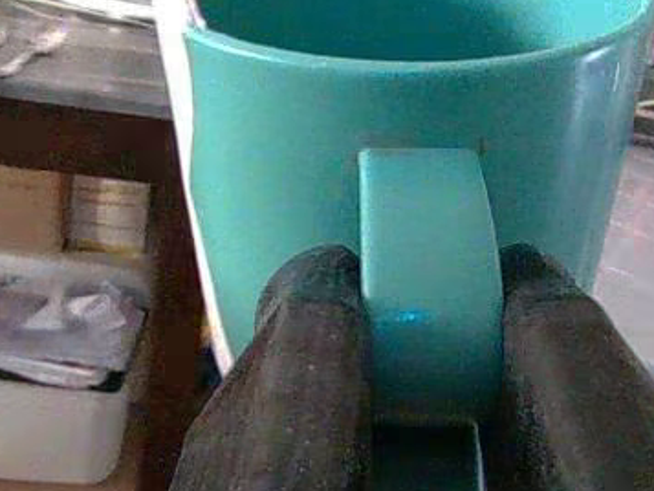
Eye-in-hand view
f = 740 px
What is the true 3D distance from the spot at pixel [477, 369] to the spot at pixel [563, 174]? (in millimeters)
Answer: 39 millimeters
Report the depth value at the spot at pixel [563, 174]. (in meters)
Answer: 0.102 meters
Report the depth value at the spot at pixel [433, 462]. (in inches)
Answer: 3.3 inches
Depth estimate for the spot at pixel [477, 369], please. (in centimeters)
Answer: 7.5 centimeters
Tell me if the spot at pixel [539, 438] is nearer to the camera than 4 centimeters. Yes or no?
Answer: no
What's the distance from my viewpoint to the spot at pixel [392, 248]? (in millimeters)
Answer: 80 millimeters
